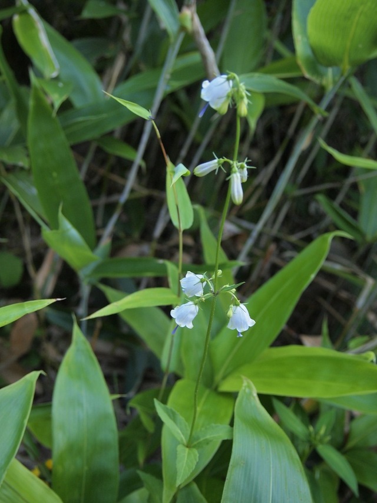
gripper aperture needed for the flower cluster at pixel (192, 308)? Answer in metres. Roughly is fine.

I'd say 0.04 m.

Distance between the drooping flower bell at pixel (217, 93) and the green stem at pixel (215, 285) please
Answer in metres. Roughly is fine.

They're about 0.10 m apart.

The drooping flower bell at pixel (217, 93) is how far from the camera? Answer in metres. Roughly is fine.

Somewhere near 0.36 m.

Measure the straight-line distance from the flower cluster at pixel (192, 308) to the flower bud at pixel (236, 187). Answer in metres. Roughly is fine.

approx 0.06 m

